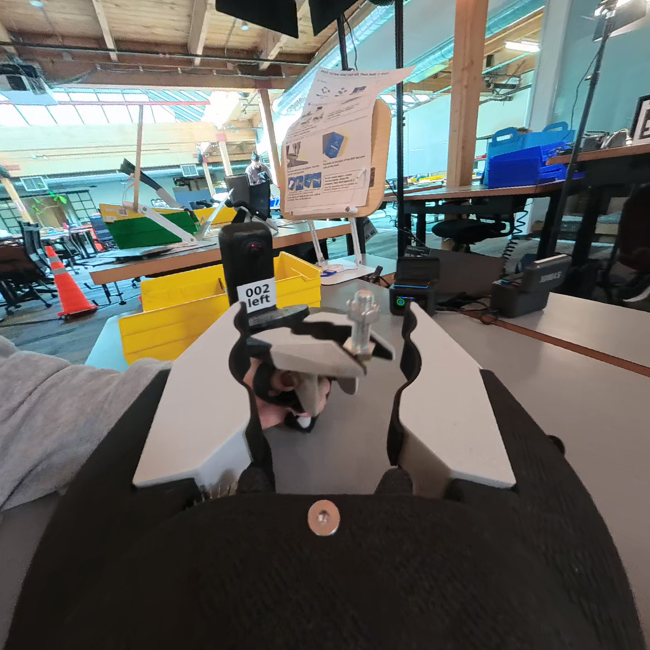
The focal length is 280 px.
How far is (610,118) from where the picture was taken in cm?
258.1

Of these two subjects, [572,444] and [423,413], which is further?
[572,444]

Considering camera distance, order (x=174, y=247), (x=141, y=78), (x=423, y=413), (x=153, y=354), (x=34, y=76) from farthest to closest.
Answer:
1. (x=141, y=78)
2. (x=34, y=76)
3. (x=174, y=247)
4. (x=153, y=354)
5. (x=423, y=413)

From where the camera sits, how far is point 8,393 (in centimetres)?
24.3

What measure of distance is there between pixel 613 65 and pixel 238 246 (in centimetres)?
414.2

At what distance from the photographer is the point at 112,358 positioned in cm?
47.5

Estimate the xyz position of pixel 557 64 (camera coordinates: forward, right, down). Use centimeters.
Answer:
(271.3, 228.9, -256.5)

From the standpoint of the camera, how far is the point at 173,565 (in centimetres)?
4.5

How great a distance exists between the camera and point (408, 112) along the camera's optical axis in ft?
14.311

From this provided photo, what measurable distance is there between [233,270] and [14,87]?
611.3 centimetres

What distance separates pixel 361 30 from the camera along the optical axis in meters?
3.525

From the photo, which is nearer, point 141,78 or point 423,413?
point 423,413

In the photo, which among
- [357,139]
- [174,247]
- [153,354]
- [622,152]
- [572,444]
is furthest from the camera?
[622,152]

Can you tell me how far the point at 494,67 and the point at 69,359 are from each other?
18.421ft

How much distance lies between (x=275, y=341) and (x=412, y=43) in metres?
5.532

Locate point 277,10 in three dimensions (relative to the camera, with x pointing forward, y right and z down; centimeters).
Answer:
(72.5, -12.3, -82.1)

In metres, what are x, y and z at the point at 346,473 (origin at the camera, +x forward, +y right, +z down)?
(0.232, 0.018, 0.124)

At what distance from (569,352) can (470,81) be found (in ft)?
9.877

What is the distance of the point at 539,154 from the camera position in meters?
1.379

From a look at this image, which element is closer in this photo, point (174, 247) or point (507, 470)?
point (507, 470)

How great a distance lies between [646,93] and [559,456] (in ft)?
13.482

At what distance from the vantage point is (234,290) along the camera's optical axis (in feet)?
0.829

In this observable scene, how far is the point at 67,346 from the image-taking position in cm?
225.4
